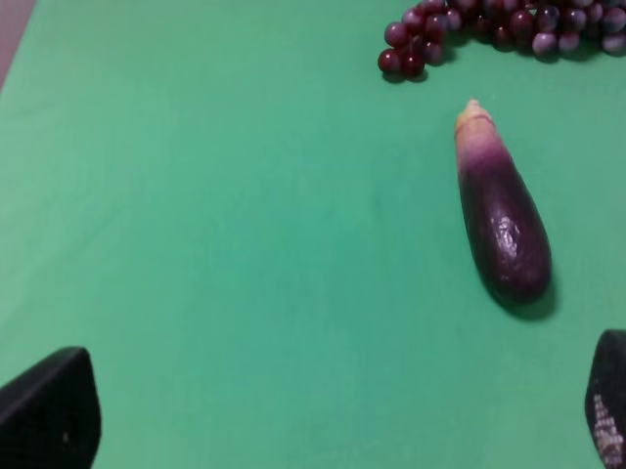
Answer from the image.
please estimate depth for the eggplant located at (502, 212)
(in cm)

35.5 centimeters.

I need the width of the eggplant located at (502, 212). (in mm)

40 millimeters.

